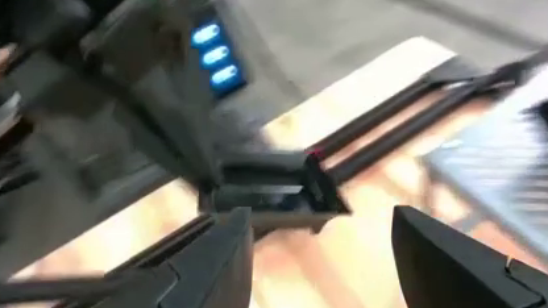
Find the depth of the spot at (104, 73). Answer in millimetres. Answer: 174 millimetres, roughly.
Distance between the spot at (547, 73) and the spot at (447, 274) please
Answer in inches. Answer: The distance is about 15.5 inches.
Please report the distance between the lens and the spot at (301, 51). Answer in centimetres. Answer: About 234.3 centimetres.
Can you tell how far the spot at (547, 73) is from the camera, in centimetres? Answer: That's 38.6 centimetres.
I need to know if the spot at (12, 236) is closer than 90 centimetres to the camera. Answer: No.
